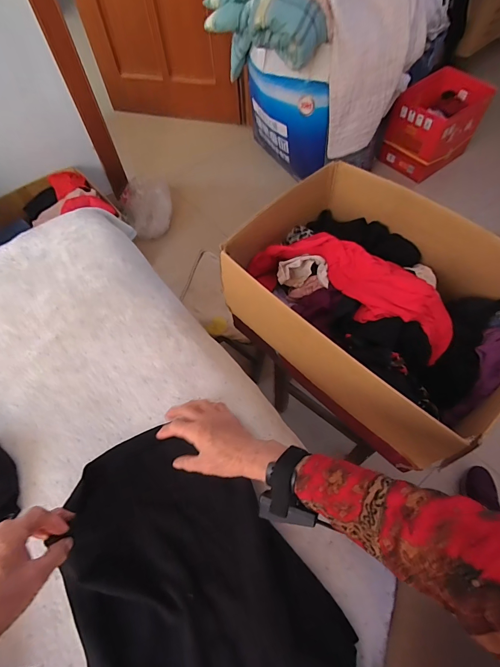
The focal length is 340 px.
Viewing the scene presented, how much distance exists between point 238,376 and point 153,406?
15.4 centimetres

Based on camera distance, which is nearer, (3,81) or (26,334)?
(26,334)

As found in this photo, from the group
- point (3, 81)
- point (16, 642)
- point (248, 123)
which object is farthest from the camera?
point (248, 123)

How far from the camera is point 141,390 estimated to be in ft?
1.796

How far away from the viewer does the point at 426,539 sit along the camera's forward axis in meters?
0.260

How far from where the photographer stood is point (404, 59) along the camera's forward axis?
1.290 metres

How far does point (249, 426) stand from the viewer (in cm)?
51.3

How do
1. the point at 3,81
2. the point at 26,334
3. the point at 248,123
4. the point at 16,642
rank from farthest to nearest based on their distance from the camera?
the point at 248,123
the point at 3,81
the point at 26,334
the point at 16,642

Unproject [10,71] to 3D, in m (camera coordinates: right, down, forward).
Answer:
(-0.748, -0.802, 1.164)

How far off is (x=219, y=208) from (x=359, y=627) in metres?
1.578

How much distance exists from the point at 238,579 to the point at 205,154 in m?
1.806

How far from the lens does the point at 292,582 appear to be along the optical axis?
0.399 metres

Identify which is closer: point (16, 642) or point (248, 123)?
point (16, 642)

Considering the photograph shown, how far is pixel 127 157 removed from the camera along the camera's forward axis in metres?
1.695

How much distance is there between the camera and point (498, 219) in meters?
1.649

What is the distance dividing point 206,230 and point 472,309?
1.199m

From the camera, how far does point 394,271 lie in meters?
0.592

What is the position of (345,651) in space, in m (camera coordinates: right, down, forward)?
(0.115, 0.383, 0.363)

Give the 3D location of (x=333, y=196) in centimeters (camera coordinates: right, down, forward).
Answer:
(16.9, -27.1, 72.9)

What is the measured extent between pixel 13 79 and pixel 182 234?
692 mm

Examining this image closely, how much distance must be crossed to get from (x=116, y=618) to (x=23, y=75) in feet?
4.980

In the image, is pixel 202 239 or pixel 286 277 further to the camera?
pixel 202 239

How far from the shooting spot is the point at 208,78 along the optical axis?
1730 millimetres
